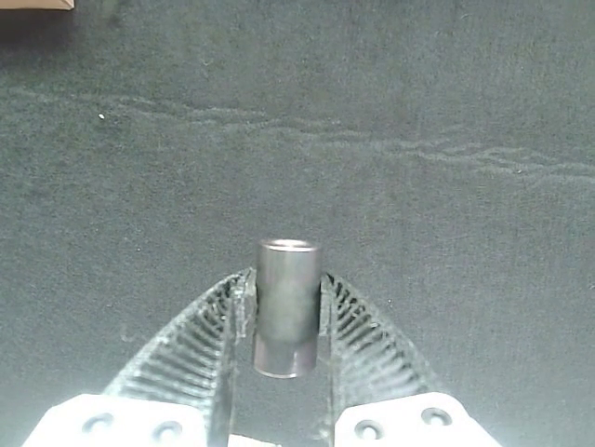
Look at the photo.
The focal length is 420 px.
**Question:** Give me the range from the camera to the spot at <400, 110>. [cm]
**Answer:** 26.8

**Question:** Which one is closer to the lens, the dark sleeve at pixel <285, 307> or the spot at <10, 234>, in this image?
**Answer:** dark sleeve at pixel <285, 307>

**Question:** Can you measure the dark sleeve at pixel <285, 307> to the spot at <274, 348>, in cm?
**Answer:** 1.3

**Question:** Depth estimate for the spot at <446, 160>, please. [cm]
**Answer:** 27.4

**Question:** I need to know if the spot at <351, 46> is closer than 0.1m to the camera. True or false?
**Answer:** false

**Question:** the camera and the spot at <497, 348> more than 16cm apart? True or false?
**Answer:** true

